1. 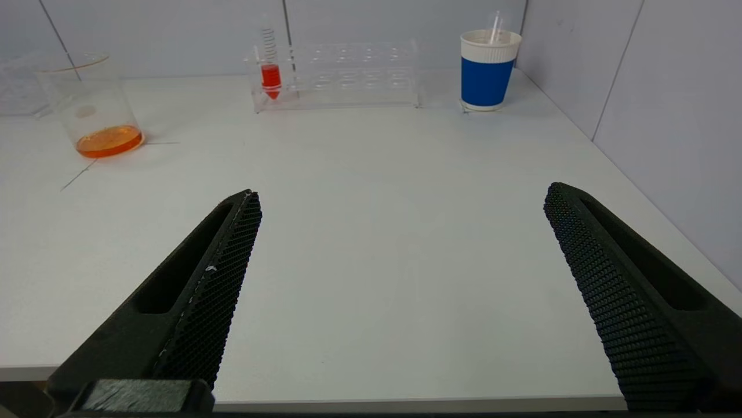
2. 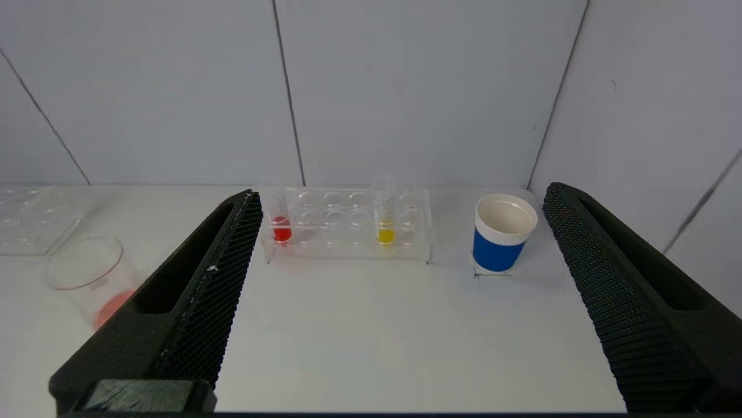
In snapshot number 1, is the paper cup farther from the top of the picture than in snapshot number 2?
no
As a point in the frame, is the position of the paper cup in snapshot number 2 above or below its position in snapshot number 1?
below
